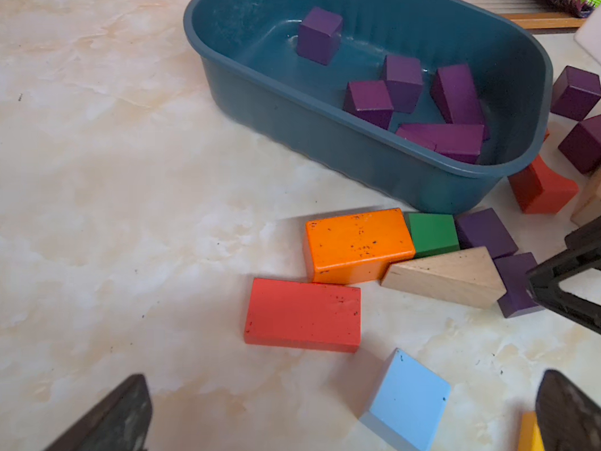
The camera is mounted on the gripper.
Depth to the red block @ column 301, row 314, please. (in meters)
0.199 m
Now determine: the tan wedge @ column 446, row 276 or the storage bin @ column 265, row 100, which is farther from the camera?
the storage bin
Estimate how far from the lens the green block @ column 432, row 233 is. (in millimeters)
238 mm
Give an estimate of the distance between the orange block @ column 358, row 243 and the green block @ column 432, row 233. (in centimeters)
5.4 cm
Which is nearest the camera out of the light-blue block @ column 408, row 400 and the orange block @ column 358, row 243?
the light-blue block
